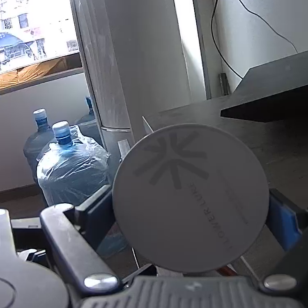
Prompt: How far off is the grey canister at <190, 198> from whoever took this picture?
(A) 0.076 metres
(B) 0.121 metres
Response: (B)

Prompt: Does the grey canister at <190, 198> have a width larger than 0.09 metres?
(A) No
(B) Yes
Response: (A)

